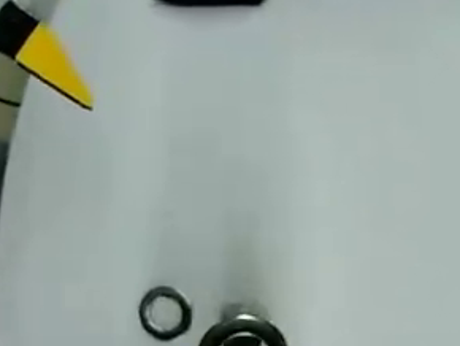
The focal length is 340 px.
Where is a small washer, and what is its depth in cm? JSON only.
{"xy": [162, 292], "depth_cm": 21.1}
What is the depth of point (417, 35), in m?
0.247
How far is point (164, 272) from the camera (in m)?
0.216
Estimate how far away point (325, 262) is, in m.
0.210
